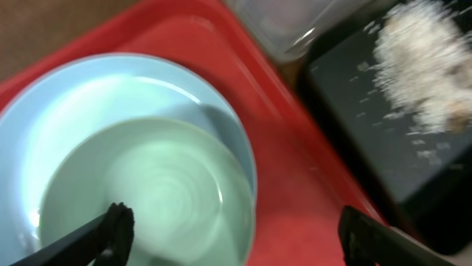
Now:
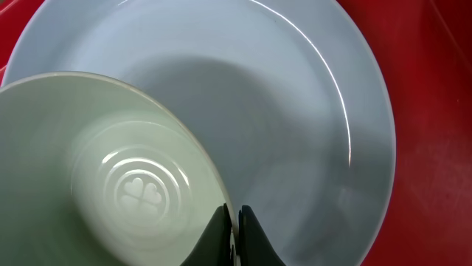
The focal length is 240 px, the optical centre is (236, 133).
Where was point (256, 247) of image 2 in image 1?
on the gripper
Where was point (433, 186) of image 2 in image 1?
[282, 194]
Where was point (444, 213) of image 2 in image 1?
[290, 210]
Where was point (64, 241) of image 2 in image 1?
out of view
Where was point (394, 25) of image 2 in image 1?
[246, 105]
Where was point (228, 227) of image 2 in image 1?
on the gripper
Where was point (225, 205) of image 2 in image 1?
on the gripper
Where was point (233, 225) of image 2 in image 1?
on the gripper
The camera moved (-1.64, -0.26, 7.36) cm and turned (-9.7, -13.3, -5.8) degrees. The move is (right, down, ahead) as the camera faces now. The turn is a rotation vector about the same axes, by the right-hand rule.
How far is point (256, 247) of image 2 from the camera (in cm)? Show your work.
Same point in image 1: it moves with the camera, so can't triangulate
Depth ~ 6.2 cm
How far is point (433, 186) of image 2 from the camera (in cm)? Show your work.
Same point in image 1: (282, 194)
Lens distortion: small
Corrected for the turn = (282, 194) rotated by (9.7, 13.3, 5.8) degrees = (336, 162)
Parallax in x = 336 - 433 = -97 px
Pixels from centre = 336 - 236 = 100 px
Depth = (focal length * move right - pixels from centre * move ahead) / parallax = (240 * (-1.64) - 100 * 7.36) / (-97) = (-393.6 - 736) / (-97) = -1129.6 / (-97) = 11.6 cm
